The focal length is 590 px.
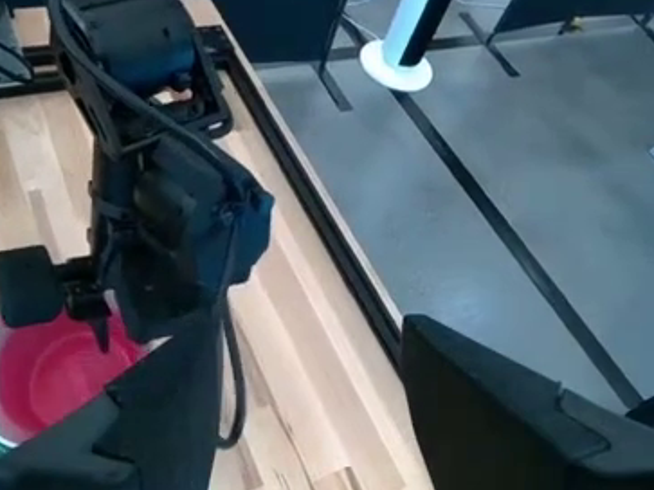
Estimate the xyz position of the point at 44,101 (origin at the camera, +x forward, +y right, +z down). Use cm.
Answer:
(74.0, -37.4, -19.0)

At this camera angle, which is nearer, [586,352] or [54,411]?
[54,411]

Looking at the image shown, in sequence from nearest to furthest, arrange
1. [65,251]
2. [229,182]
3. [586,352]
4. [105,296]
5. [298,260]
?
[229,182] → [105,296] → [65,251] → [298,260] → [586,352]

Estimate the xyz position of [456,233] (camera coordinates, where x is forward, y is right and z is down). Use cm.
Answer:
(192.8, 40.5, -3.8)

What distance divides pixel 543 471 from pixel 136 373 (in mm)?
51

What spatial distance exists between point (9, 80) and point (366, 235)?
123.4 cm

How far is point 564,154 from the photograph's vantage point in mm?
2319

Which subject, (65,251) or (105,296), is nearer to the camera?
(105,296)

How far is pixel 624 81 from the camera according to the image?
273.2 cm

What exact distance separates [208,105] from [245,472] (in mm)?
361

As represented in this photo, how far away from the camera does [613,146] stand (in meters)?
2.426

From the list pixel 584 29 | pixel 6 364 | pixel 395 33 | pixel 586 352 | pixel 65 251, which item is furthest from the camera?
pixel 584 29

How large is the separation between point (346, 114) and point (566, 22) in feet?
4.531

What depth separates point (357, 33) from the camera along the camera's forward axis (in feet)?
7.986

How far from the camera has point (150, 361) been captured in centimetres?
8.2

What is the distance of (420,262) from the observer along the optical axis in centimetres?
181.5

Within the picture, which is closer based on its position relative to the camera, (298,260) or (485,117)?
(298,260)

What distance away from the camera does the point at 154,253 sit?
0.350 metres

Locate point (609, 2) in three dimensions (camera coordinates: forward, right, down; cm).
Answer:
(283.5, 128.7, -111.4)

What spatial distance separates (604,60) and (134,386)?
3135 mm

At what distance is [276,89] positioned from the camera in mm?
2110

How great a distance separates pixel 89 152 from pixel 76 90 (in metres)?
0.428

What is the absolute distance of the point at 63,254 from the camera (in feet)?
2.039
